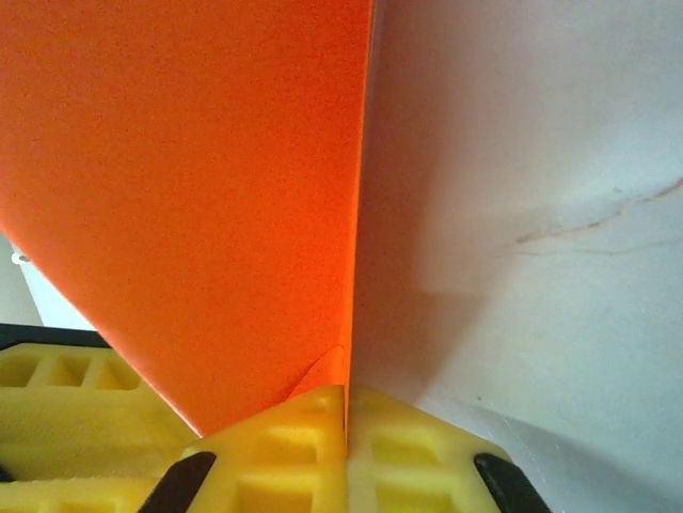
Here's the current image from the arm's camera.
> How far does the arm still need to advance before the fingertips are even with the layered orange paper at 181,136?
About 1.8 cm.
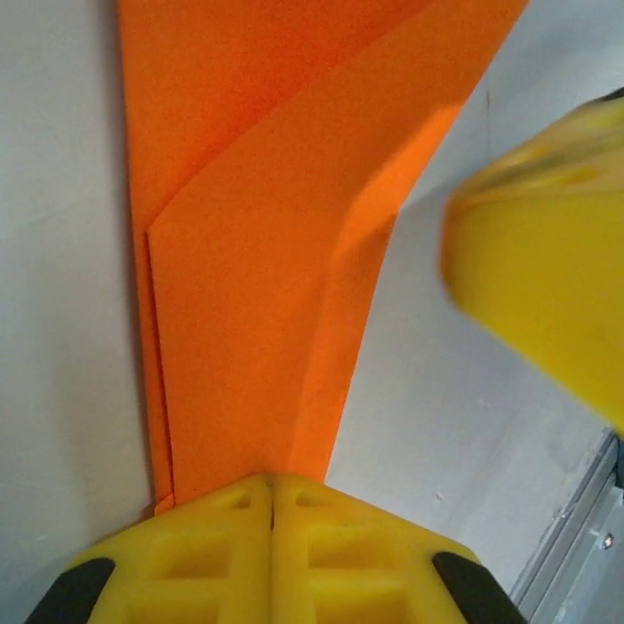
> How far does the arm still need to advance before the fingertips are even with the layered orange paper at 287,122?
About 1.1 cm.
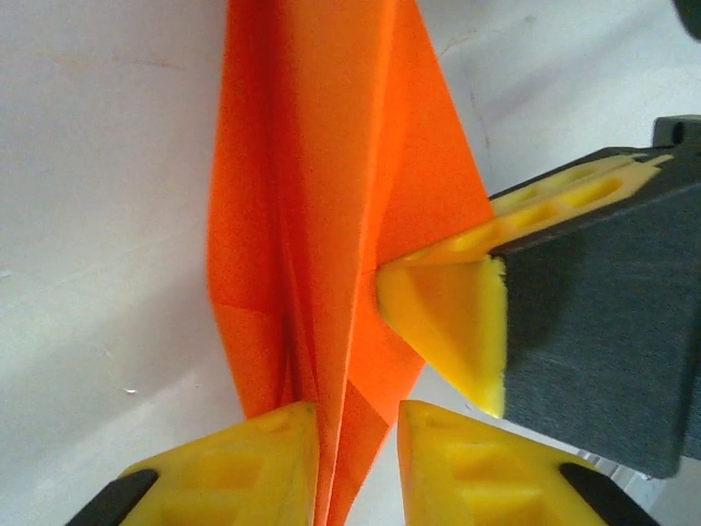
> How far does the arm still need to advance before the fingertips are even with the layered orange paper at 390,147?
About 2.5 cm.
